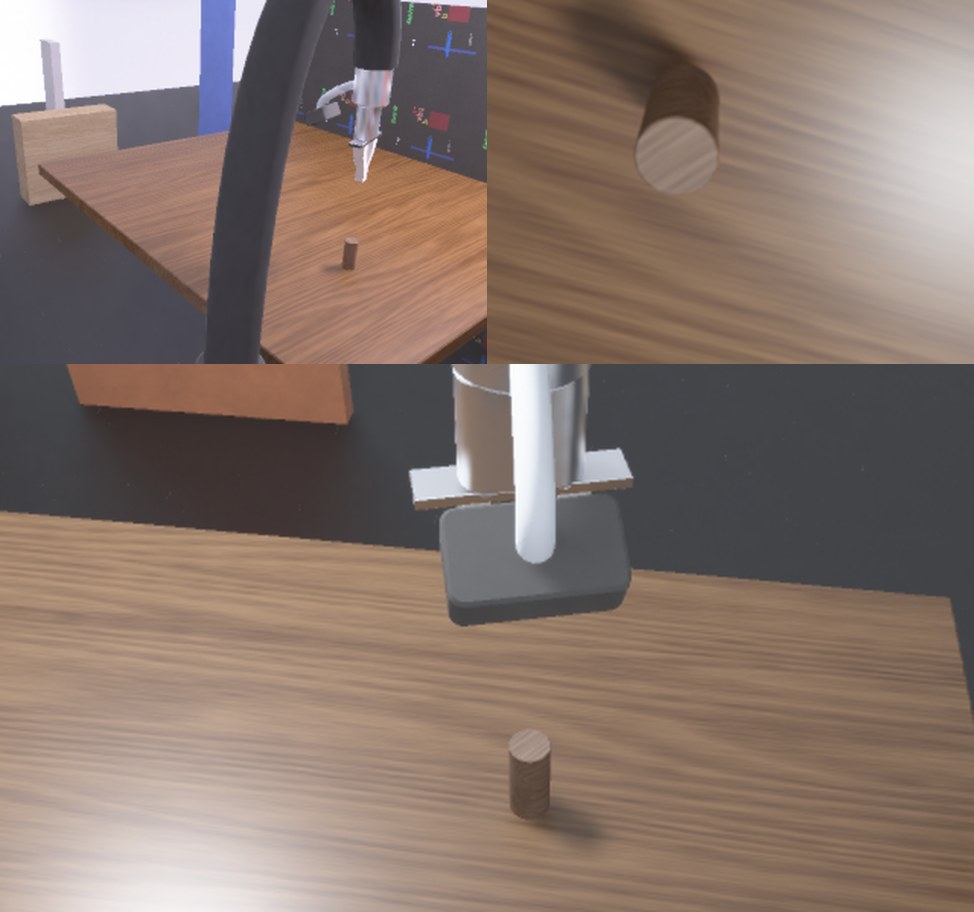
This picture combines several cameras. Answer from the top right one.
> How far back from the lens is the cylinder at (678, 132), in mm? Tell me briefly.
The estimated depth of the cylinder at (678, 132) from the camera is 208 mm.
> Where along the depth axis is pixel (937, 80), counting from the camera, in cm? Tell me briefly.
The estimated depth of pixel (937, 80) from the camera is 25.9 cm.
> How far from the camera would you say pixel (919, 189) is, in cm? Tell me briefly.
Pixel (919, 189) lies at roughly 27.5 cm from the camera.
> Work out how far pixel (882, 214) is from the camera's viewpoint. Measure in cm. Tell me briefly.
Pixel (882, 214) appears at a camera distance of 28.0 cm.
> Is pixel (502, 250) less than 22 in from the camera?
Yes.
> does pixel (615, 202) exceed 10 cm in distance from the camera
Yes.
